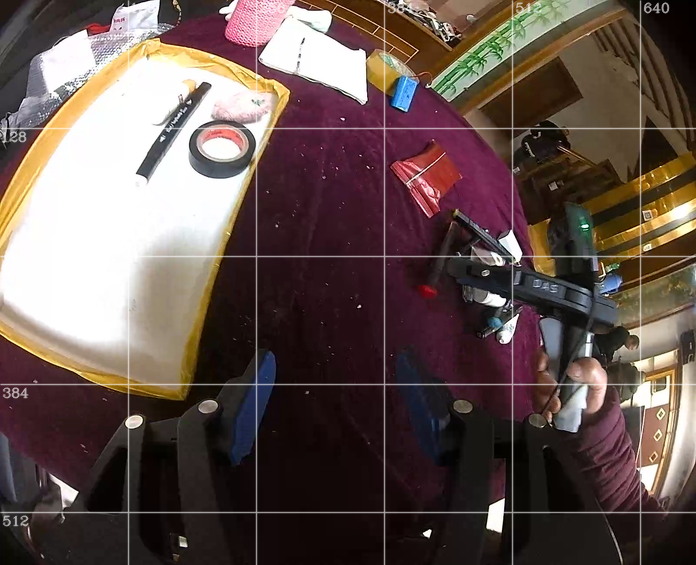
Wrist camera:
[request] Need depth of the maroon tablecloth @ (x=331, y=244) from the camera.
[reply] ~24 cm
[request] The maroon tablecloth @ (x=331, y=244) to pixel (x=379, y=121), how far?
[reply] ~24 cm
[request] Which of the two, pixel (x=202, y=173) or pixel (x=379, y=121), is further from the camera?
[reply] Pixel (x=379, y=121)
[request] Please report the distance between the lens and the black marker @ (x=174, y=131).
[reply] ~17 cm
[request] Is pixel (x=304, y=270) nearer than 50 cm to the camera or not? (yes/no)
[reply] Yes
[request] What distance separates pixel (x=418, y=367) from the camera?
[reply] ~10 cm
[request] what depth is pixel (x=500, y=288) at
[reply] ~20 cm
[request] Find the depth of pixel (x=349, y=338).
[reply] ~23 cm
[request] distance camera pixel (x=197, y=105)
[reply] ~19 cm
